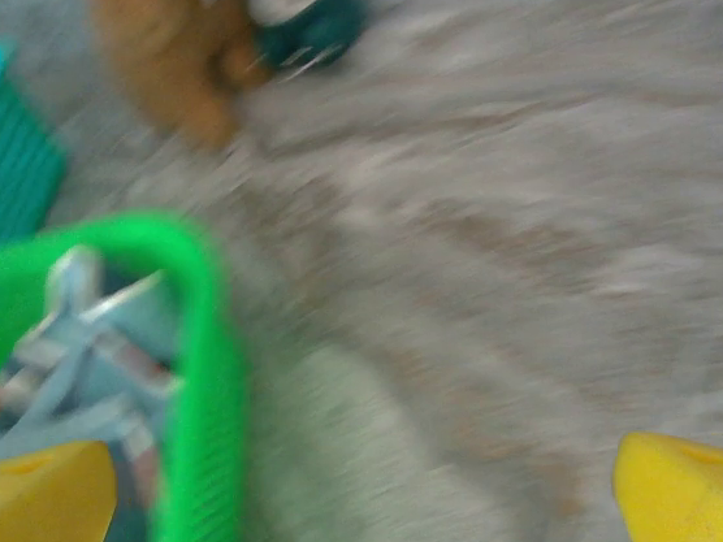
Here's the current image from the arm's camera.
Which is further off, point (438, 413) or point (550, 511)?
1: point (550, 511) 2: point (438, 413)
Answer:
2
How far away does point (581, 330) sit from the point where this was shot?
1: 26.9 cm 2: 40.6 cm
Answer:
1
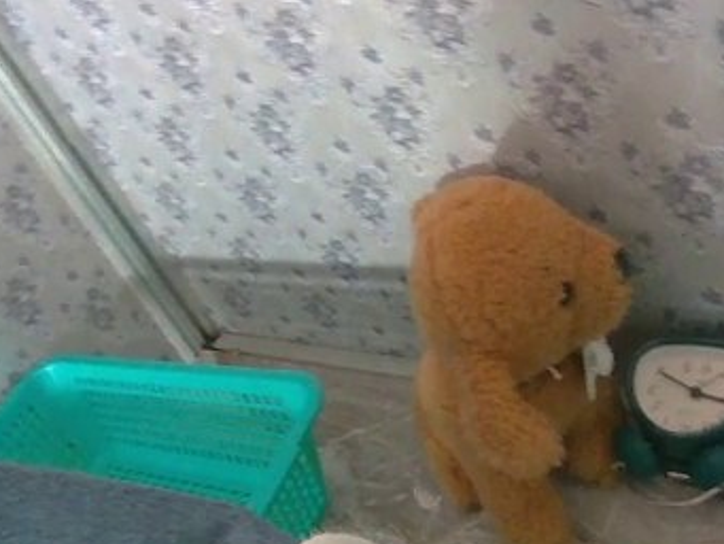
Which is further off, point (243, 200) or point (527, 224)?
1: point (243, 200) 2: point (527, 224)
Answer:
1
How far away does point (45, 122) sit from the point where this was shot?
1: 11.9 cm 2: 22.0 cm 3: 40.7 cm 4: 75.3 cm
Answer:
4
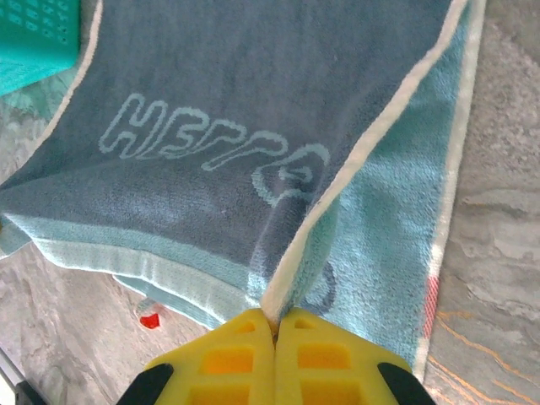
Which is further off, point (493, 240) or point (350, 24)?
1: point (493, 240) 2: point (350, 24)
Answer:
2
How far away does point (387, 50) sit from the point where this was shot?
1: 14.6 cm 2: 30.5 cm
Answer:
1
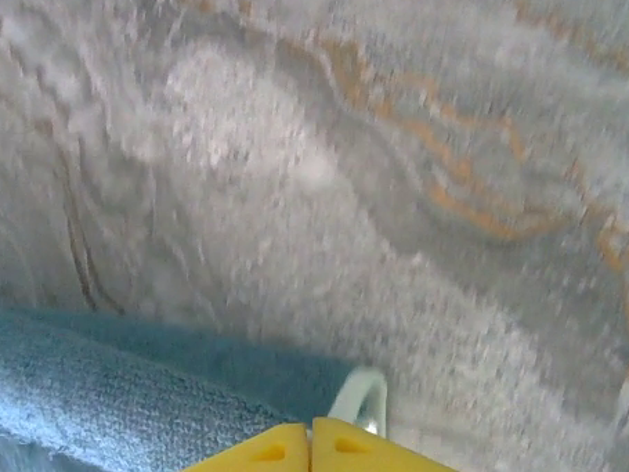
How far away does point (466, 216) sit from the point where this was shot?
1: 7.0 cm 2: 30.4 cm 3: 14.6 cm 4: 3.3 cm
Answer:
3
